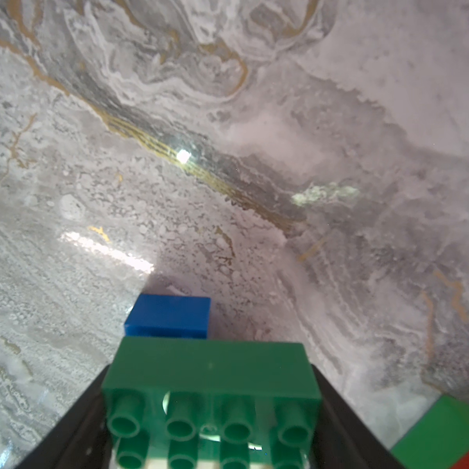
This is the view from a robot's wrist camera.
Is the deeper blue block at (163, 316) leftwards compared to the claw?
A) No
B) Yes
B
Are my finger tips less than 5 cm off from the green brick at (238, 393)?
A) Yes
B) No
A
Along the tool's pointing axis, how far past the tip is the deeper blue block at (163, 316)? Measure in centimeters.
1.6 cm
Vertical misalignment, gripper frame, to the deeper blue block at (163, 316): how much and which way? Measure in centimeters.
Up: 1.3 cm
